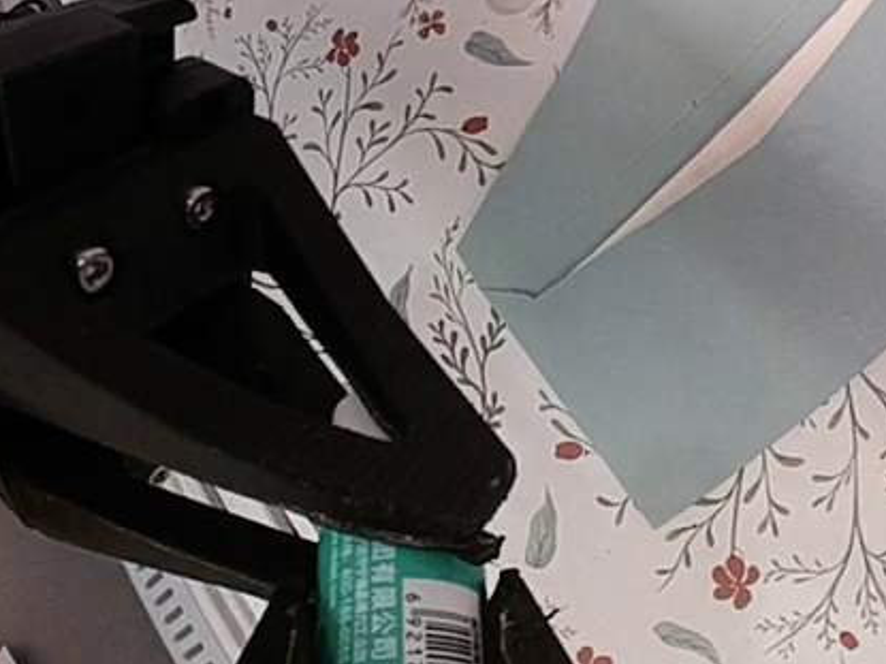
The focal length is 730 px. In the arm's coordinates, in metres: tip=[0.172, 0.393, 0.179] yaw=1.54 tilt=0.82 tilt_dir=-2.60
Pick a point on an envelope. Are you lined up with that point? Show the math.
Envelope: at (690, 338)
Where the gripper would land if lowered straight down: (400, 605)
Offset right in the image ~ 0.019 m
Offset up in the image ~ 0.045 m
Image right, in the arm's axes = (cos(yaw), sin(yaw)) = (cos(1.54), sin(1.54)) = (0.031, 1.000)
Image up, in the arm's axes = (-sin(yaw), cos(yaw)) = (-1.000, 0.031)
Move = offset right * image right + offset up * image up = 0.019 * (0.031, 1.000) + 0.045 * (-1.000, 0.031) = (-0.044, 0.020) m
Goal = tip + move = (0.172, 0.393) + (-0.044, 0.020) = (0.128, 0.413) m
Length of the move = sqrt((-0.044)**2 + 0.020**2) = 0.048 m
Lined up (within 0.02 m)? 0.048 >= 0.02, so no
